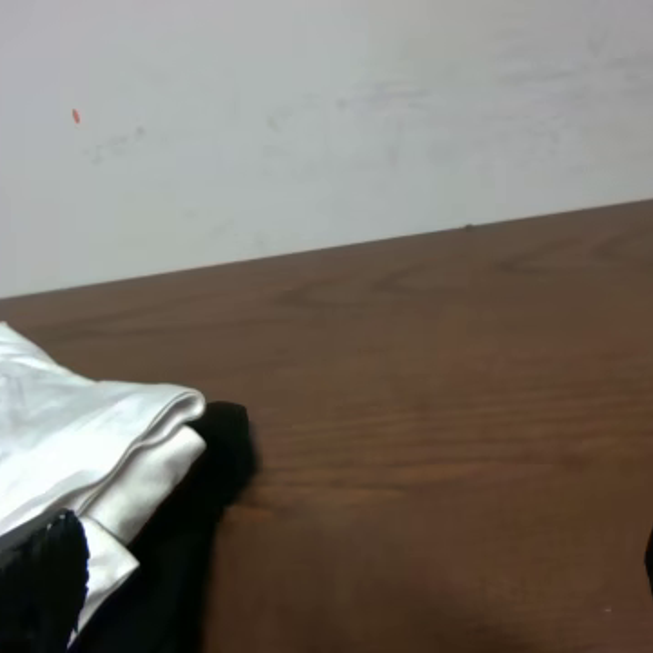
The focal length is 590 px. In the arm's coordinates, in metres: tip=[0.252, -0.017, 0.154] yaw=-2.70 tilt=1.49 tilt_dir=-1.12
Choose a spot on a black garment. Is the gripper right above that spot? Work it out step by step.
Black garment: pixel (146, 619)
Spot straight below the gripper: below the image
Gap right in the image ~ -0.097 m
Gap up in the image ~ 0.076 m
Image right, in the arm's axes = (cos(yaw), sin(yaw)) = (cos(-2.70), sin(-2.70)) = (-0.904, -0.427)
Image up, in the arm's axes = (-sin(yaw), cos(yaw)) = (0.427, -0.904)
Move = gap right * image right + gap up * image up = -0.097 * (-0.904, -0.427) + 0.076 * (0.427, -0.904) = (0.120, -0.027) m
New position = tip + move = (0.252, -0.017) + (0.120, -0.027) = (0.372, -0.044) m
Distance to move = sqrt(0.120**2 + (-0.027)**2) = 0.123 m
Lined up (within 0.02 m)? 0.123 >= 0.02, so no
